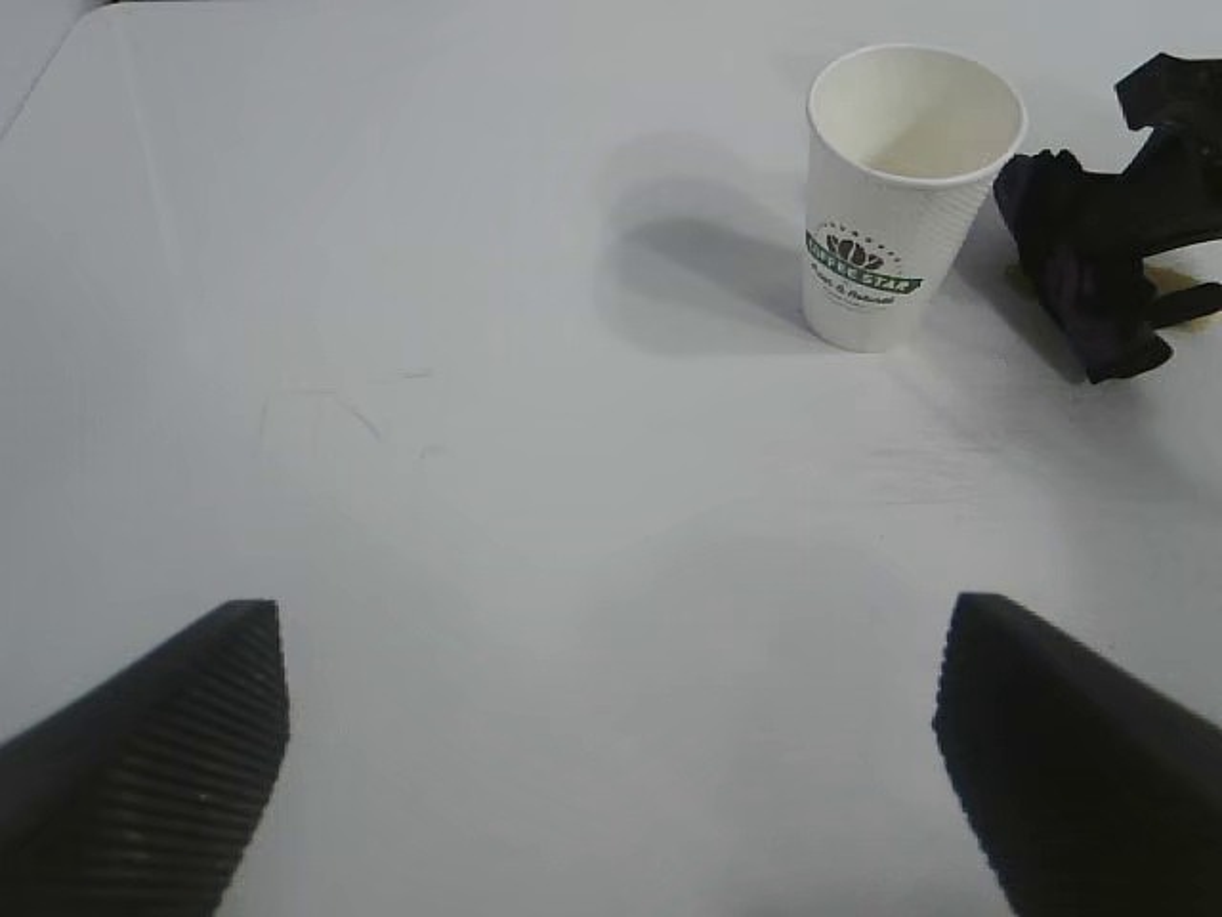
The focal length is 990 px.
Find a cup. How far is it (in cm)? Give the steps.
Position in the image: (913, 125)
Edges: (804, 312), (950, 52)
Size in pixels = sqrt((950 - 804)**2 + (312 - 52)**2) = 298 px
Actual size ~ 12.9 cm
Distance = focal length * actual size / size in pixels = 990 * 12.9 / 298 = 42.9 cm
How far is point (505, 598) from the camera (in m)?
0.411
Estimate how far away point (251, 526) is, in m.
0.434
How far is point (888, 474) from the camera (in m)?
0.441
